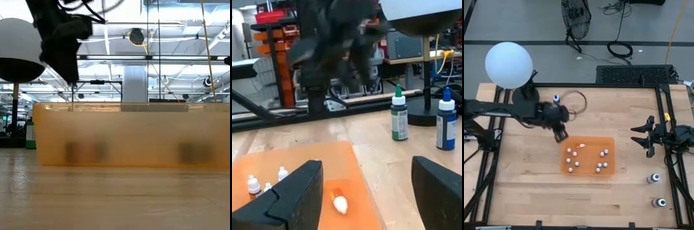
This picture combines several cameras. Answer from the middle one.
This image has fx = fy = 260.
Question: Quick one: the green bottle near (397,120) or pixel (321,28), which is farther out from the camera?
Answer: the green bottle near (397,120)

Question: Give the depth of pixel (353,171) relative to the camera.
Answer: 18.3 inches

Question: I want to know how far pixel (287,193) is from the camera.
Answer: 2.7 inches

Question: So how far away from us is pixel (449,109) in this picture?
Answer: 18.7 inches

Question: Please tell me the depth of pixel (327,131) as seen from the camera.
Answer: 26.4 inches

